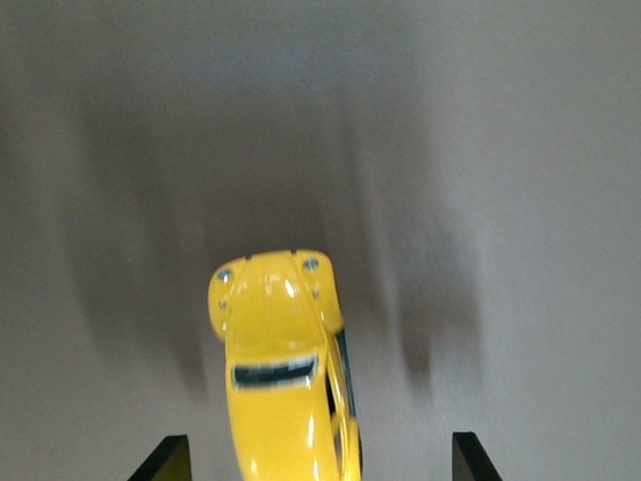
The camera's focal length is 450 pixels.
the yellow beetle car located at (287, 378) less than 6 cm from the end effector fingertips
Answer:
yes
